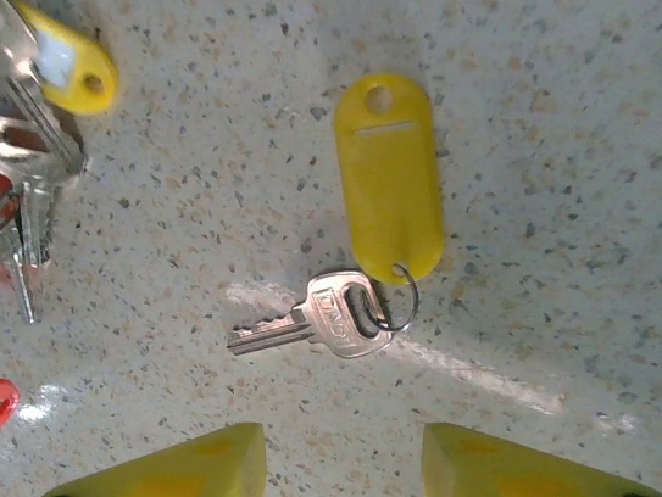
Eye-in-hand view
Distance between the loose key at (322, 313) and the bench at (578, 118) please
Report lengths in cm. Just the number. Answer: 7.6
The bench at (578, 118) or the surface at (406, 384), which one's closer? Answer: bench at (578, 118)
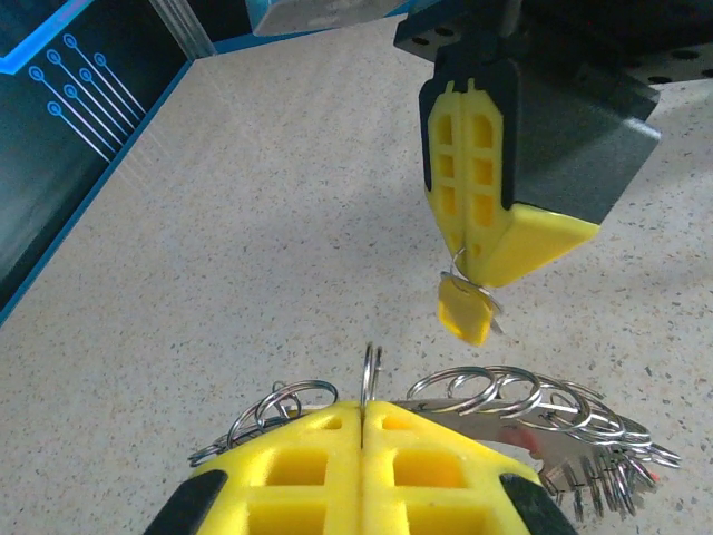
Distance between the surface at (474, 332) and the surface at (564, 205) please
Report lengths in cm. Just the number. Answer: 6.0
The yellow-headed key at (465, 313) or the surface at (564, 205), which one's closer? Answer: surface at (564, 205)
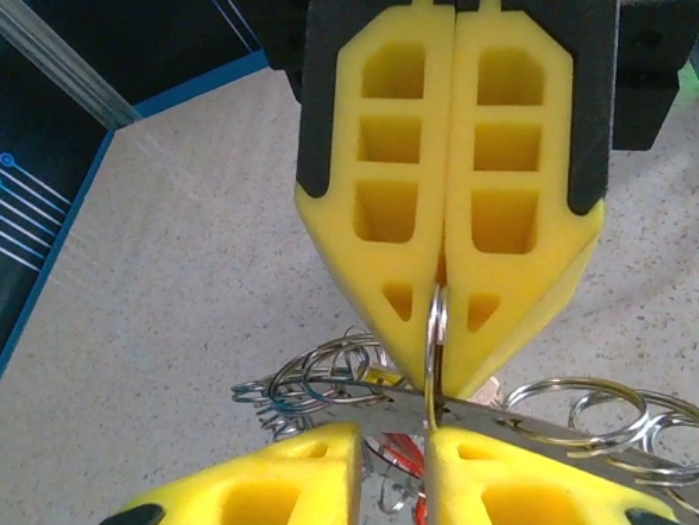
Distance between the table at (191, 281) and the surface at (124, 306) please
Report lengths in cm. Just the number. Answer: 8.6
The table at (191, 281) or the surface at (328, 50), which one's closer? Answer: surface at (328, 50)
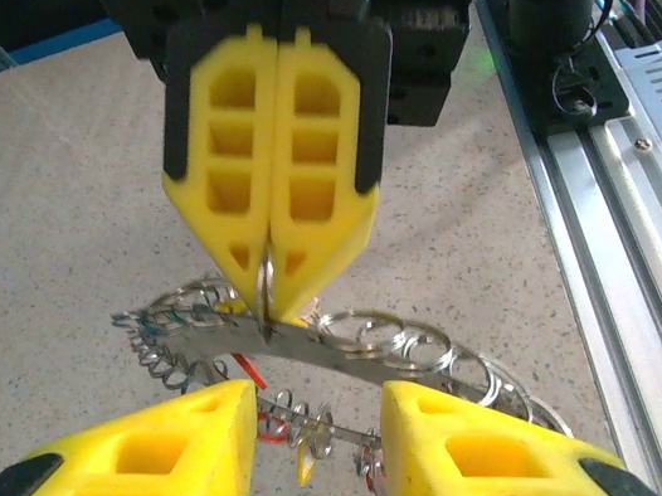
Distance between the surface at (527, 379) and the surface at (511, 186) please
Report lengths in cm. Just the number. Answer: 14.2
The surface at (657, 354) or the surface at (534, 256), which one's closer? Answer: surface at (657, 354)
